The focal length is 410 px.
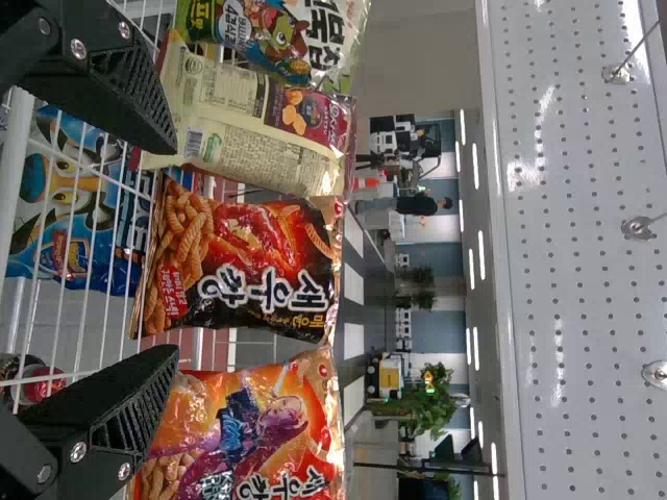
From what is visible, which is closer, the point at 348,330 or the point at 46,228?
the point at 46,228

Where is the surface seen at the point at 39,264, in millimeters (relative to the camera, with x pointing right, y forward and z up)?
(-317, 431, -18)

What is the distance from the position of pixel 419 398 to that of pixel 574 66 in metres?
7.323

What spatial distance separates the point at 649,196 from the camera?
1.346ft

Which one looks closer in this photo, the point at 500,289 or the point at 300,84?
the point at 500,289

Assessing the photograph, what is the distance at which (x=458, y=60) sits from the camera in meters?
2.010

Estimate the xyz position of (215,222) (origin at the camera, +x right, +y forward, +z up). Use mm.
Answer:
(-121, 406, 25)

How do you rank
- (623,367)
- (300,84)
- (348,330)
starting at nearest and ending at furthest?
(623,367)
(300,84)
(348,330)

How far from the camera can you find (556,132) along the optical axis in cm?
44.2

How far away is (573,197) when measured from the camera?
16.73 inches

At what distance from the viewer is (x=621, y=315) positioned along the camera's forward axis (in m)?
0.393

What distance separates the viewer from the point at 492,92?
1.526 ft

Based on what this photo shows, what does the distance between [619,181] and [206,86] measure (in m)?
0.433

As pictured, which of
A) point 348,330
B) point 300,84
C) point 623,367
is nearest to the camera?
point 623,367

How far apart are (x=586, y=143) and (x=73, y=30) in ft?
1.545

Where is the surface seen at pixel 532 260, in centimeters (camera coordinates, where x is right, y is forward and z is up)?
(19.9, 42.1, -1.4)

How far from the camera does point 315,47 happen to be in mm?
495

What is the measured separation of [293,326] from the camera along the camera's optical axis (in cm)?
43.4

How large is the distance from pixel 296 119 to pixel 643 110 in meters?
0.370

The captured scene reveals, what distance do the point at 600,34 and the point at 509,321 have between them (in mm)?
337

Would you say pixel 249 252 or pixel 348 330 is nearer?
pixel 249 252

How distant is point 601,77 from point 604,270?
0.213 metres

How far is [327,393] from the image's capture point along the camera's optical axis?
0.438m
